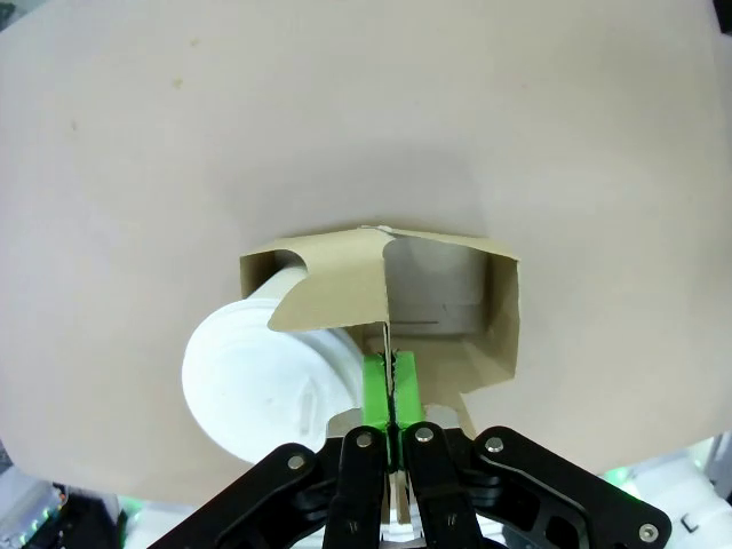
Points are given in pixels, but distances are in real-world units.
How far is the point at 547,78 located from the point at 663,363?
0.997 ft

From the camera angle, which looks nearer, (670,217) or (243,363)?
(243,363)

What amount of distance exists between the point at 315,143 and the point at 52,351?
1.244ft

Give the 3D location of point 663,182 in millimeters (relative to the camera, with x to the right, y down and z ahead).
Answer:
(279, -92, 310)

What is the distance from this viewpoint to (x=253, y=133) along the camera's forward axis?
0.32 metres

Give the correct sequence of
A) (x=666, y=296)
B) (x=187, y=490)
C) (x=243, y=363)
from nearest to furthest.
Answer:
(x=243, y=363) → (x=666, y=296) → (x=187, y=490)

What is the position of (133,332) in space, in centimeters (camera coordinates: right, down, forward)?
(-23.0, 5.1, 36.5)

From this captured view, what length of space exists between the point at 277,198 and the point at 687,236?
0.39m

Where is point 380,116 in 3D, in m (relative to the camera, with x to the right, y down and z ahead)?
(0.012, -0.132, 0.315)

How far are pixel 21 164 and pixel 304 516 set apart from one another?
0.48 metres

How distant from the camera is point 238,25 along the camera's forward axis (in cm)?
30.2

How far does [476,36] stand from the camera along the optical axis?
0.30 m

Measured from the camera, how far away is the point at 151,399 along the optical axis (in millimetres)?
380

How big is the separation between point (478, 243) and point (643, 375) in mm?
236

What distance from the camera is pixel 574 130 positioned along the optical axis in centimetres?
30.8

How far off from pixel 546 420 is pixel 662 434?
0.550 feet

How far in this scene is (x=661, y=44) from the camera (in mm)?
281

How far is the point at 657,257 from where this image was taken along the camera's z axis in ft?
1.07

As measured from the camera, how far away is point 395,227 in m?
0.33

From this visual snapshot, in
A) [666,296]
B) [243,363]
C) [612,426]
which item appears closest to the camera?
[243,363]

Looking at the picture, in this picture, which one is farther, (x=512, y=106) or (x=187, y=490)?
(x=187, y=490)

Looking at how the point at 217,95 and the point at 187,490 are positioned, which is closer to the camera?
the point at 217,95

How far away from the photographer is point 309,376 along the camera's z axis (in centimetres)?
16.6
